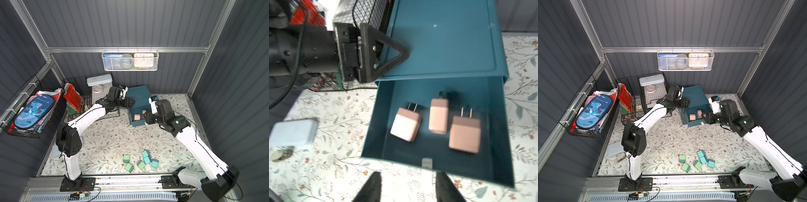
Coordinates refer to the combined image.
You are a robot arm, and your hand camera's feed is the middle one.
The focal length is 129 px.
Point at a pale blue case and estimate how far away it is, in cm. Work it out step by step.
Location: (293, 132)
Edge pixels: (291, 120), (294, 146)
Apparent size = √((294 - 291)² + (146 - 120)²) = 26 px
Real size ≈ 10.5 cm
Distance = focal length · real size / apparent size = 129 · 10.5 / 26 = 52.1 cm
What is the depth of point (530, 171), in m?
0.284
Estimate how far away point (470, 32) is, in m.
0.199
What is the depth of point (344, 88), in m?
0.537
